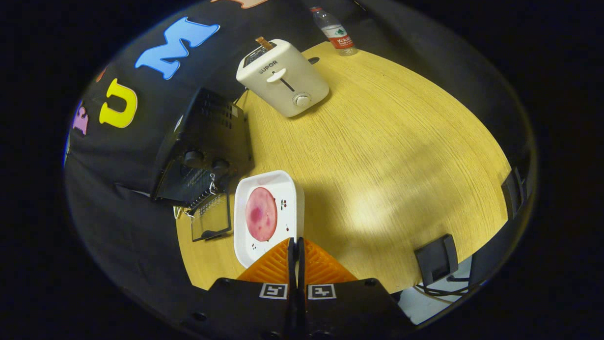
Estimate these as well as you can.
In the real scene, the white pop-up toaster seen at <282, 81> and the round wooden table seen at <385, 158> are separated by 23.0cm, point to point.
The camera is separated from the white pop-up toaster seen at <282, 81> by 24.2cm.
Looking through the camera, the round wooden table seen at <385, 158> is about 20.9cm away.
Along the camera's viewing axis, the point at <195, 237> is 43.0cm out.
